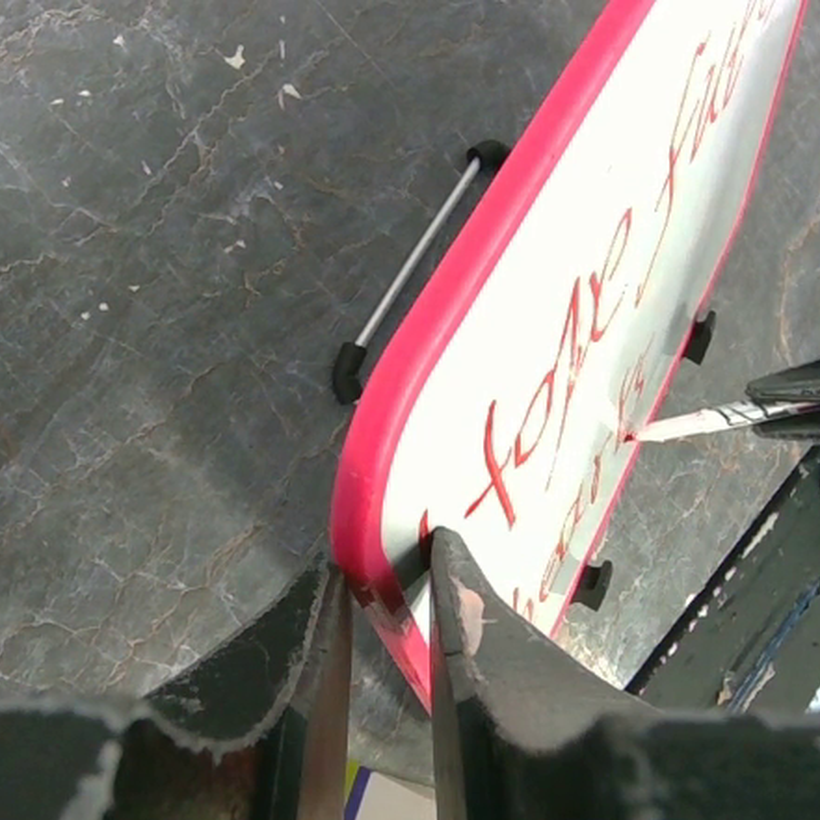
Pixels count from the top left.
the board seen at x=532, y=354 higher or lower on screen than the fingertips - higher
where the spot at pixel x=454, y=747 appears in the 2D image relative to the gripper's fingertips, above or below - below
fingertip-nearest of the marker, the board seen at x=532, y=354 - the board
